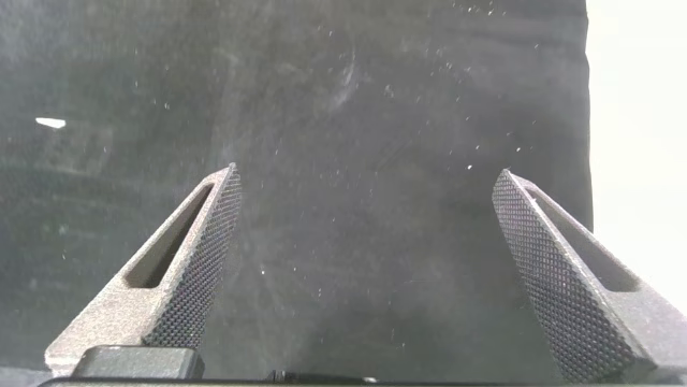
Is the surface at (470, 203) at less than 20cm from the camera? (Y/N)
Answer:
N
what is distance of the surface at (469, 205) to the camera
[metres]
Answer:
Depth: 0.321m.
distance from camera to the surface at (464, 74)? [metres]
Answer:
Somewhere near 0.343m.
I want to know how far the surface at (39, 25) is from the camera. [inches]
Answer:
Close to 12.0in.
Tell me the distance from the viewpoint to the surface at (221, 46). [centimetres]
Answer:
Its depth is about 32.1cm.
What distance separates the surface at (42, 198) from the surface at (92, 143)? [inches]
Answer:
It's about 2.3in.
